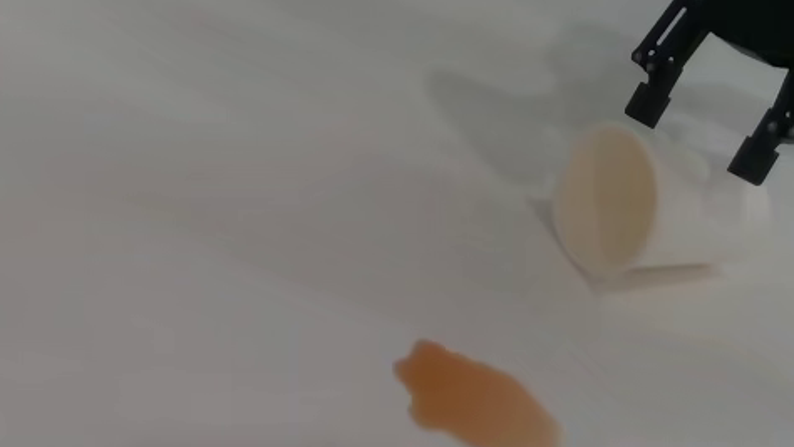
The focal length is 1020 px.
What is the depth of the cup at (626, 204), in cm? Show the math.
Real size: about 9.3 cm
Edge pixels: (564, 172), (729, 259)
Size in pixels = sqrt((729 - 564)^2 + (259 - 172)^2) = 187 px
Distance = focal length * real size / size in pixels = 1020 * 9.3 / 187 = 50.7 cm
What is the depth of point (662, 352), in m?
0.454
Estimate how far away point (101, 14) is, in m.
0.577
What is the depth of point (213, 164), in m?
0.486
